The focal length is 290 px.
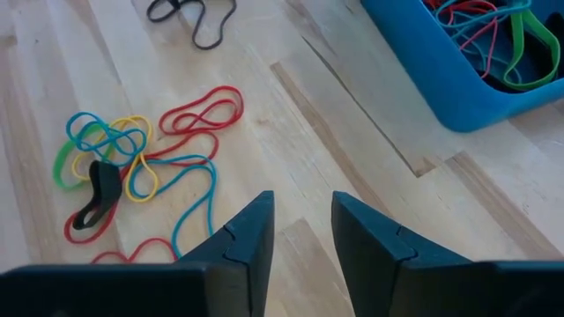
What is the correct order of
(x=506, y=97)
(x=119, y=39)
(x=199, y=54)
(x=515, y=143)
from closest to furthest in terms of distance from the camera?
(x=506, y=97)
(x=515, y=143)
(x=199, y=54)
(x=119, y=39)

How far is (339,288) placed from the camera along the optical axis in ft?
0.639

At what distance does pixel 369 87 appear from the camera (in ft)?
0.816

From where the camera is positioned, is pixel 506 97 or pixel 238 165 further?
pixel 238 165

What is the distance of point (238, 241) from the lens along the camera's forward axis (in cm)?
6.7

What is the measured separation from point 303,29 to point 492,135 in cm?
18.8

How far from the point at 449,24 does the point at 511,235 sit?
17.1cm

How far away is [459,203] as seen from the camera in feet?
0.674

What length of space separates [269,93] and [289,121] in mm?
34

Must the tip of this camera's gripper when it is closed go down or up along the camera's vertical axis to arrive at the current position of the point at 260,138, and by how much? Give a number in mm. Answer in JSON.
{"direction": "up", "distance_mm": 34}

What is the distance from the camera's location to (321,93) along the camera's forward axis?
0.252 metres

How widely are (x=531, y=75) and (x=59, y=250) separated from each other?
1.315 feet

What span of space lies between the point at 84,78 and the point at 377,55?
29.0 cm

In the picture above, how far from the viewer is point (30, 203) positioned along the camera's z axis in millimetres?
245

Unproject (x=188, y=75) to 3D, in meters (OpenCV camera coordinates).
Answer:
(-0.089, -0.079, 0.277)

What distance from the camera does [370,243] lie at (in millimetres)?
73

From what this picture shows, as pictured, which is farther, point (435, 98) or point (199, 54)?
point (199, 54)

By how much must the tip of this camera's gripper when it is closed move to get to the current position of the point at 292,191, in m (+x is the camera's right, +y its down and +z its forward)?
(-0.002, 0.008, 0.114)

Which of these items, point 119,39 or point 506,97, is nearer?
point 506,97

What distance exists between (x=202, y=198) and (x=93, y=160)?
111 mm

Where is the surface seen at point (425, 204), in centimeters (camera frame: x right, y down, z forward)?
(10.5, 3.4, 20.8)

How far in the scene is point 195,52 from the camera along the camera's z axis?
286 mm

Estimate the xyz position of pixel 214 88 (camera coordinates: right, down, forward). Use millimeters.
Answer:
(-61, -64, 268)

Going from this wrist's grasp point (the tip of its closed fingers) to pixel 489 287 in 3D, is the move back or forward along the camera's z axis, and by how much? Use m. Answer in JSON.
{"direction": "back", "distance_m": 0.071}

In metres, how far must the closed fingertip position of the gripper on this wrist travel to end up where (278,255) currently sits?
0.112

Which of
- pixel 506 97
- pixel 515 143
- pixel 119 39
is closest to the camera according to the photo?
pixel 506 97

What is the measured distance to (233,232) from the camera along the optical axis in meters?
0.072
